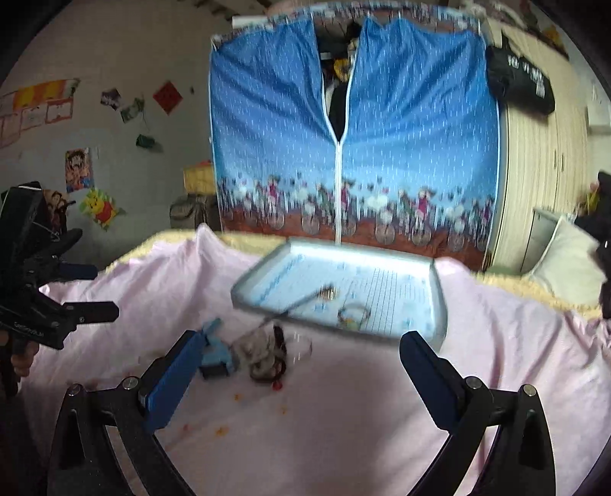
Q: Please tell me the depth of point (143, 95) as seen from the camera. Use centimeters. Return JSON.
A: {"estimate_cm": 144.9}
Q: Please determine whether the point at (329, 293) is closer to the camera than the point at (215, 353). Return JSON.
A: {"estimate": false}
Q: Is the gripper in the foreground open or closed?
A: The gripper is open.
Q: What's the camera's distance to the grid liner at (437, 290) in centimeters? Return JSON.
A: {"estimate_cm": 38.3}
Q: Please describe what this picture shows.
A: A shallow tray and several small items lie on a bed with a pink cover, in front of a blue fabric wardrobe, with black gripper fingers in the foreground.
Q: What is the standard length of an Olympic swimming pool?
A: 50 metres
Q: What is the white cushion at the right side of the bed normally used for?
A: Resting or supporting the head
